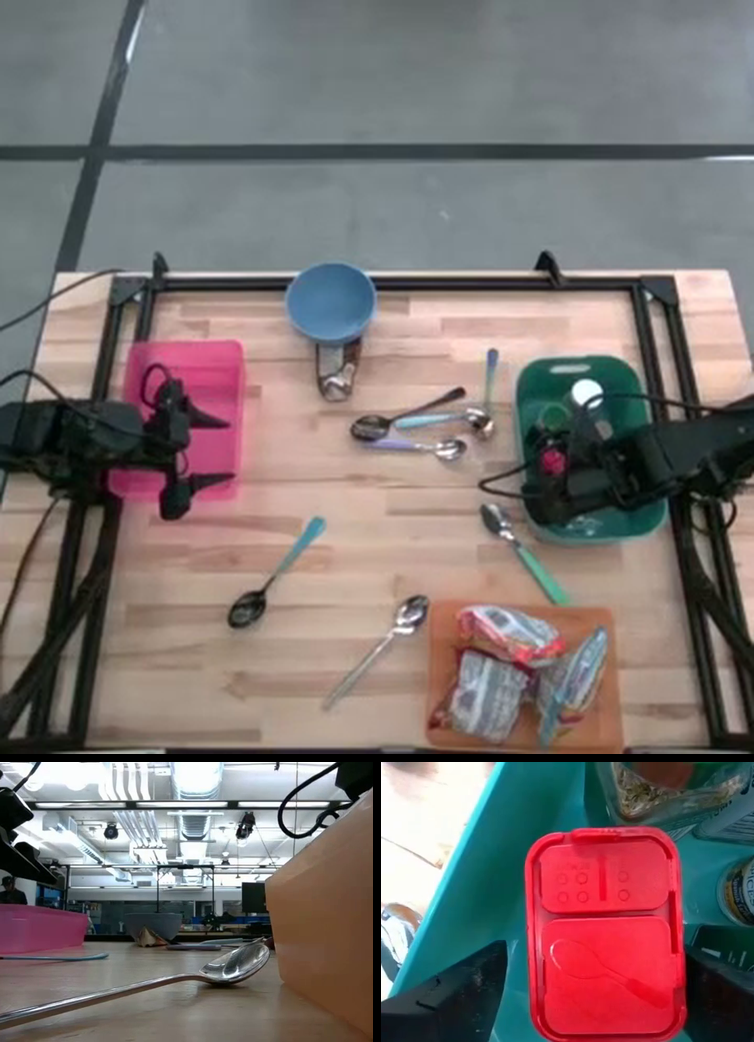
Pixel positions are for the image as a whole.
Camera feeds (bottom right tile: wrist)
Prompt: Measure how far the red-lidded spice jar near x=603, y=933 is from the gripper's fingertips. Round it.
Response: 0.03 meters

